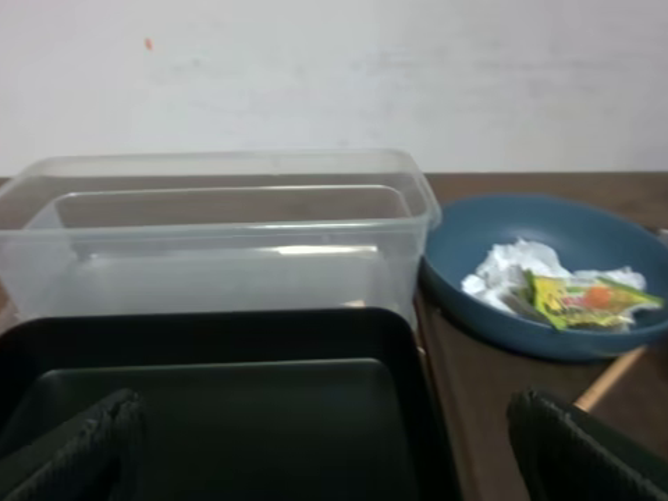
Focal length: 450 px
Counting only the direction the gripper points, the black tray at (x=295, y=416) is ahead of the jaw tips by 139 mm.
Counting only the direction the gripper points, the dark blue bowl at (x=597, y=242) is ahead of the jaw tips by 300 mm.
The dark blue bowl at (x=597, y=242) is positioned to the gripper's right.
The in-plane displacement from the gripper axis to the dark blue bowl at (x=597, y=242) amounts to 248 mm right and 100 mm down.
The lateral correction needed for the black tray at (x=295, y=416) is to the left.
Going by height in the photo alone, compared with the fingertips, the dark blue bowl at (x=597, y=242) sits higher.
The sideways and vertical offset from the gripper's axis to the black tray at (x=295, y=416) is 18 mm left and 146 mm down.
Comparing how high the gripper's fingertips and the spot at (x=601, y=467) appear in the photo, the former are higher.
